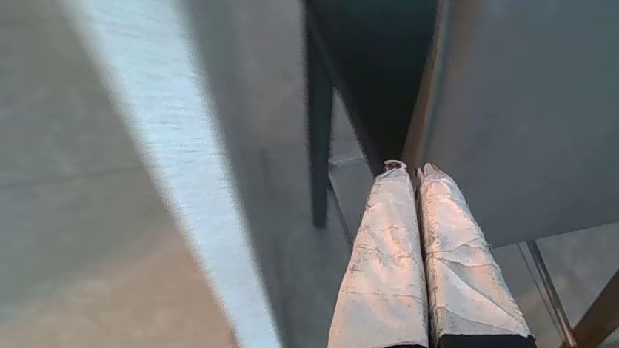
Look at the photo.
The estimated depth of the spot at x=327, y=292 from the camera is 37.7 inches.
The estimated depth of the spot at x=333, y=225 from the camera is 41.6 inches.
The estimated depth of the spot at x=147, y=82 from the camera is 9.6 inches.
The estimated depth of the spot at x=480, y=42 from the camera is 8.8 inches.
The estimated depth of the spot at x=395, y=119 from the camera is 17.8 inches.
